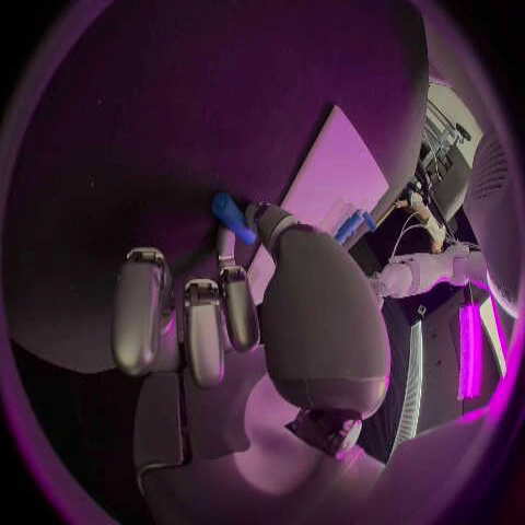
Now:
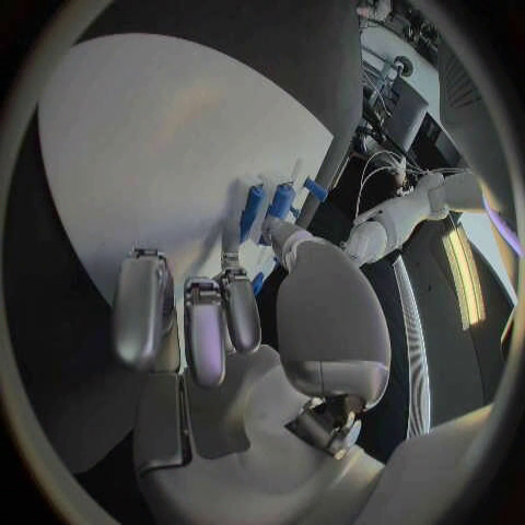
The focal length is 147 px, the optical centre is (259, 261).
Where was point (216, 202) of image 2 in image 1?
[330, 202]
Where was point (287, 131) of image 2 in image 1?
[367, 179]
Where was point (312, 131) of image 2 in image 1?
[378, 181]
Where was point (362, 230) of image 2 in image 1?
[394, 268]
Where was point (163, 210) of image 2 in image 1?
[319, 193]
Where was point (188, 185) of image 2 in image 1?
[330, 188]
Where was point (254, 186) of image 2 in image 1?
[349, 203]
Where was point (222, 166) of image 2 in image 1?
[341, 186]
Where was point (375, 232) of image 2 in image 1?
[404, 272]
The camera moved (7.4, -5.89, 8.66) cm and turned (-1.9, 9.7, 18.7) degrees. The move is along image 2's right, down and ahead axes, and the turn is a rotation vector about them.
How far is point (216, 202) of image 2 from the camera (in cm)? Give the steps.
Same point in image 1: (330, 202)
Lens distortion: too large to triangulate
Estimated depth ≈ 10.8 cm
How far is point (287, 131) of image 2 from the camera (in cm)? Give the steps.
Same point in image 1: (367, 179)
Lens distortion: too large to triangulate
Estimated depth ≈ 12.6 cm
